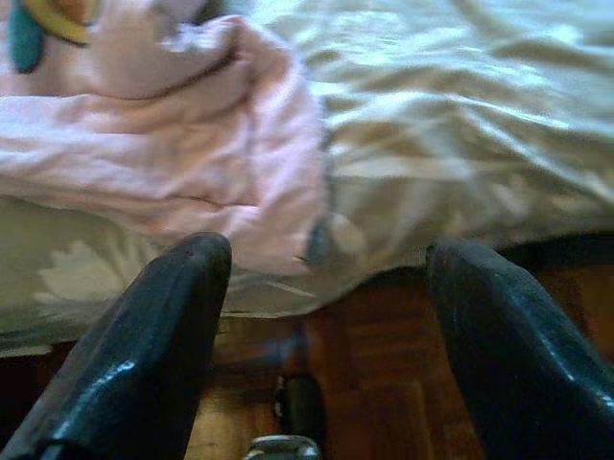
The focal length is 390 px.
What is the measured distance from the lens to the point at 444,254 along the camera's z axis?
3.66 inches

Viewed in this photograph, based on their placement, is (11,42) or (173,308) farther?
(11,42)

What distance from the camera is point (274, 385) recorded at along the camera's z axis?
687 mm

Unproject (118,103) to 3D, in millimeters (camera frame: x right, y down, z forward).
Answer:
(-121, -82, 248)

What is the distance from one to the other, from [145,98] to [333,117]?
0.130m

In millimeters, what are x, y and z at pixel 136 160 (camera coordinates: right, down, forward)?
(-110, -44, 250)

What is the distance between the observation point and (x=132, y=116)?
0.821 ft

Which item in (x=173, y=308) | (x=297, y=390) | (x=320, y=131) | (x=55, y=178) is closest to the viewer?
(x=173, y=308)

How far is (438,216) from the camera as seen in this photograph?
0.313m

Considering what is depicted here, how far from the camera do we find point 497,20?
0.294m

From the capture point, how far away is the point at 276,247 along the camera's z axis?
281mm

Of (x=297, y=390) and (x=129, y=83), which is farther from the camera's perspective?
(x=297, y=390)

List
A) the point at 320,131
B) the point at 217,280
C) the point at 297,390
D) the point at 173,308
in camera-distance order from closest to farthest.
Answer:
1. the point at 173,308
2. the point at 217,280
3. the point at 320,131
4. the point at 297,390

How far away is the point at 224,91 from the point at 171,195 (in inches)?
3.19

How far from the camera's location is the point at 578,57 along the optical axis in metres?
0.290

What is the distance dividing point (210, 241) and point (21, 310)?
0.321 metres

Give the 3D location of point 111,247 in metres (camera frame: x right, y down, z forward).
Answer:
(-0.148, 0.016, 0.293)

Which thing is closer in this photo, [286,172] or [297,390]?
[286,172]

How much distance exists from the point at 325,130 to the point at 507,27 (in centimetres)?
16.7

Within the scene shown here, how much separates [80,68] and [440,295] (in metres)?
0.262

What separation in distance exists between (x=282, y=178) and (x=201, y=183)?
0.055 metres

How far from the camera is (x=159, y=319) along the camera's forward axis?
6.2cm

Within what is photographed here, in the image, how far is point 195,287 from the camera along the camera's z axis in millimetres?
72
